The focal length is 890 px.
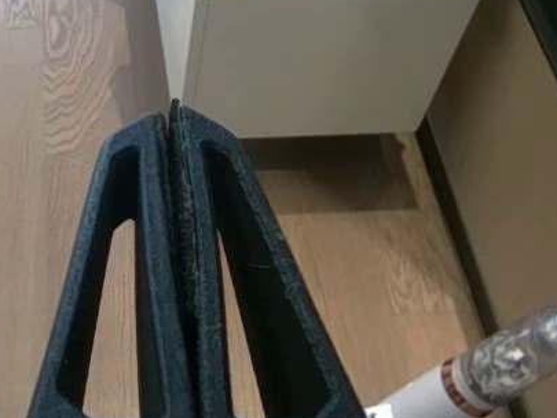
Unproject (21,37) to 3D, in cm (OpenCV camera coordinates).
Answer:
(-47.0, -31.4, 155.0)

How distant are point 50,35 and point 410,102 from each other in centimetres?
65.1

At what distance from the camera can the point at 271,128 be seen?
1374 mm

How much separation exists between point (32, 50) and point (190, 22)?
0.500 metres

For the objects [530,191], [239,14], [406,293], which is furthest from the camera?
[406,293]

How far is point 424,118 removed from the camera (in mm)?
1561

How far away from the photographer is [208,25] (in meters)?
1.166

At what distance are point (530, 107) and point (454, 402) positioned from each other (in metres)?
0.410

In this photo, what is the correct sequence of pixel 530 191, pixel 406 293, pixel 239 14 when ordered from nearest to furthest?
pixel 239 14
pixel 530 191
pixel 406 293

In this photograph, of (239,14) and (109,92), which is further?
(109,92)

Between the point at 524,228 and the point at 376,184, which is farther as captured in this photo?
the point at 376,184

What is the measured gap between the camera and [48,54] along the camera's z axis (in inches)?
60.63

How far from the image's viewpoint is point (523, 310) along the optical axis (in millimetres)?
1293

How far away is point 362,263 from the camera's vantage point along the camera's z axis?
1423 mm

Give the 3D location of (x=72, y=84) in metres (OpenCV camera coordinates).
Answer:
(-0.364, -0.220, 1.512)

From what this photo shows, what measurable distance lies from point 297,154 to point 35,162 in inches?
17.38

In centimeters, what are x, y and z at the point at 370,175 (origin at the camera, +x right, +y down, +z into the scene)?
(14.2, -5.8, 152.4)

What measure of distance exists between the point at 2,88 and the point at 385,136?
26.33 inches

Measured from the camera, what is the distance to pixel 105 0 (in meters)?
1.642

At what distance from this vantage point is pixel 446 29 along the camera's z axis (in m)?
1.283

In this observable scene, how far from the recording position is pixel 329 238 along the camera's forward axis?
4.709 ft

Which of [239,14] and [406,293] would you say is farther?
[406,293]

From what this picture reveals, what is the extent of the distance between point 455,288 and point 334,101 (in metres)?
0.344
